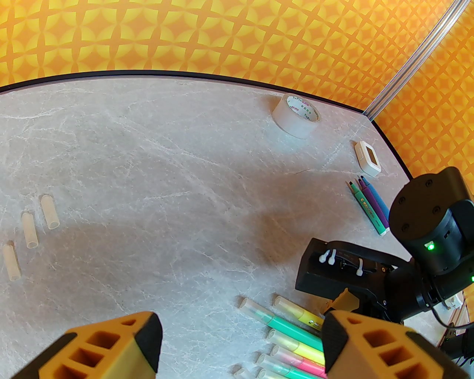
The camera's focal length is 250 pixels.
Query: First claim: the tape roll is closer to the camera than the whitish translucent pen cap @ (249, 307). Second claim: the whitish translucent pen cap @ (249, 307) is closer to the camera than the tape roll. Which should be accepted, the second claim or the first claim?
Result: The second claim.
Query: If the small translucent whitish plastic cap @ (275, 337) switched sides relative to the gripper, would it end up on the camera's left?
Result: Yes.
